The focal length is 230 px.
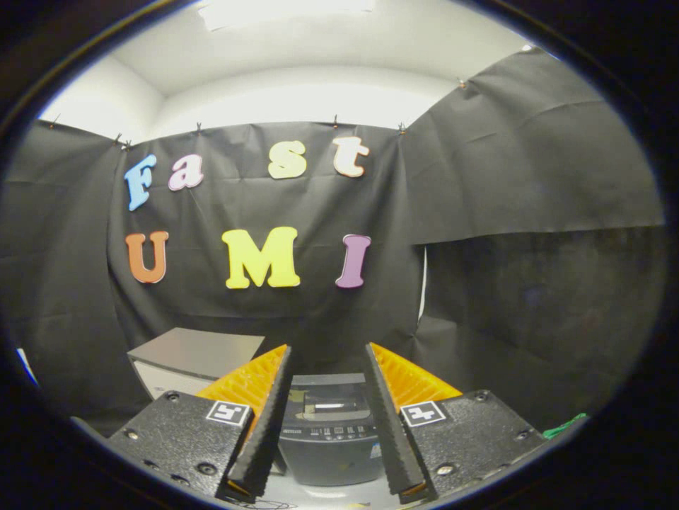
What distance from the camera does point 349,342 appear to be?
1007mm

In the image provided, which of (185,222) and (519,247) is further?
(185,222)

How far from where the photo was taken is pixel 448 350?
850 mm

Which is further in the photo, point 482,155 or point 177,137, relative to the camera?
point 177,137

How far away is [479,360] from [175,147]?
181.8cm

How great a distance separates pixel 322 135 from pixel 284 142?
0.18 meters

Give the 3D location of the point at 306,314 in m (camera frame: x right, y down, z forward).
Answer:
(-0.144, 0.299, 0.970)

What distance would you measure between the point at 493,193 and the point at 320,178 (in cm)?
70.9

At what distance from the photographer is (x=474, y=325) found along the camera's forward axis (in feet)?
2.60

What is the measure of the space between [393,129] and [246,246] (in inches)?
38.25

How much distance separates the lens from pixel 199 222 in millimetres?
867

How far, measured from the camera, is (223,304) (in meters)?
0.90

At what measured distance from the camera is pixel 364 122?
962mm

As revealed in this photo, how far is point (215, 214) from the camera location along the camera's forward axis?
88.0 cm

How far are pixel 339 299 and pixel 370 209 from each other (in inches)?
18.67

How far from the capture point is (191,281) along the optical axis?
0.87m

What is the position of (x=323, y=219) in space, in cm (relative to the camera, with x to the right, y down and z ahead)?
(-6.7, -17.1, 95.9)

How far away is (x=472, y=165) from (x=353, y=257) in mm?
664

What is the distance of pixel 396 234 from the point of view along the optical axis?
1.03m

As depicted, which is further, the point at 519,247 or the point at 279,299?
the point at 279,299

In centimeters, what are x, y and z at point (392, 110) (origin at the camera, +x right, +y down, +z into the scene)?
(29.3, -90.3, 97.0)
